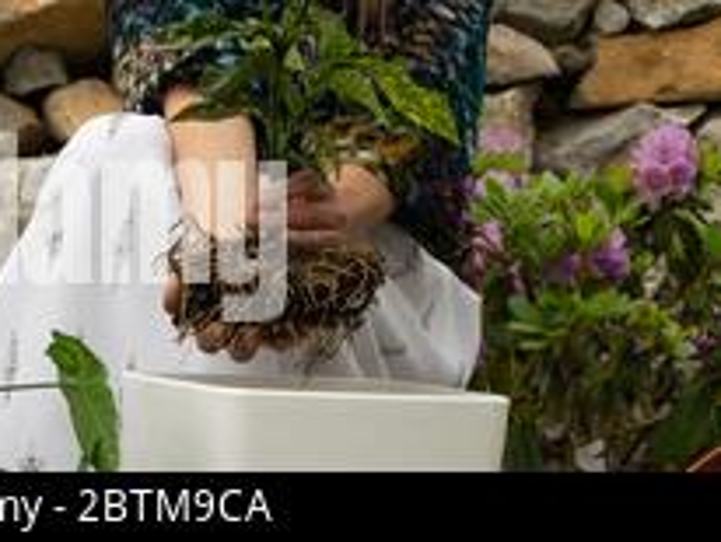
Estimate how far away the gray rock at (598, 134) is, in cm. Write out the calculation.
Edges: (535, 149), (679, 119)
True span ≈ 15.8 cm
Span in the image = √((679 − 535)² + (149 − 119)²) = 147 px
Focal length ≈ 1940 px
Distance from the camera = focal length × true span / span in the image = 1940 × 15.8 / 147 = 208.5 cm
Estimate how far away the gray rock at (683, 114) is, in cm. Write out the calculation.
Edges: (660, 115), (708, 111)
True span ≈ 5.1 cm
Span in the image = √((708 − 660)² + (115 − 111)²) = 48 px
Distance from the camera = focal length × true span / span in the image = 1940 × 5.1 / 48 = 206.1 cm
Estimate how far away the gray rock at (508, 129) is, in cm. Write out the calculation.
Edges: (531, 86), (531, 163)
True span ≈ 8.4 cm
Span in the image = 163 − 86 = 77 px
Distance from the camera = focal length × true span / span in the image = 1940 × 8.4 / 77 = 211.6 cm
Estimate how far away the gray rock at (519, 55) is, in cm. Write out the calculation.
Edges: (486, 70), (562, 70)
True span ≈ 8.2 cm
Span in the image = 562 − 486 = 76 px
Distance from the camera = focal length × true span / span in the image = 1940 × 8.2 / 76 = 209.3 cm
